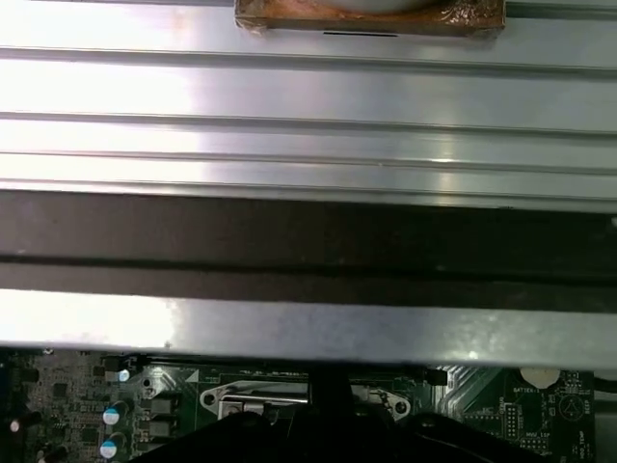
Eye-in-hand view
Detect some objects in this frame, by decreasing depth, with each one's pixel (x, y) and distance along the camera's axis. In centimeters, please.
- brown wooden block: [444, 17]; 22.1 cm
- green circuit board: [100, 415]; 18.6 cm

